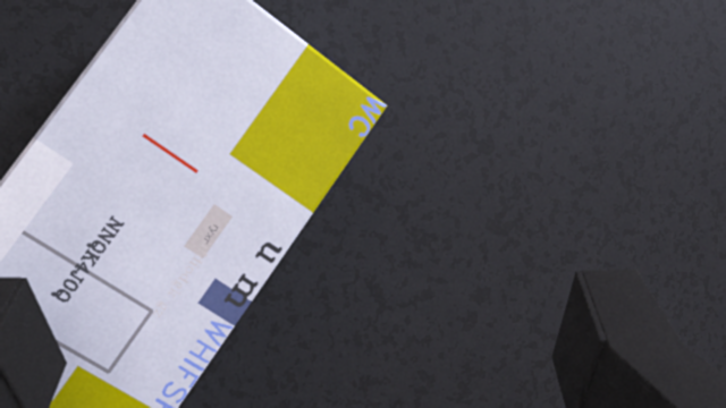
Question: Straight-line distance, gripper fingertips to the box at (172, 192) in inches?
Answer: 1.5 in, roughly.

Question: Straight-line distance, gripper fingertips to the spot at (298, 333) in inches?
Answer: 3.0 in, roughly.

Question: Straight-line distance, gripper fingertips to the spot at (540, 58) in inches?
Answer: 5.0 in, roughly.

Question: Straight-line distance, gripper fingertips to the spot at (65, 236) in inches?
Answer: 1.9 in, roughly.

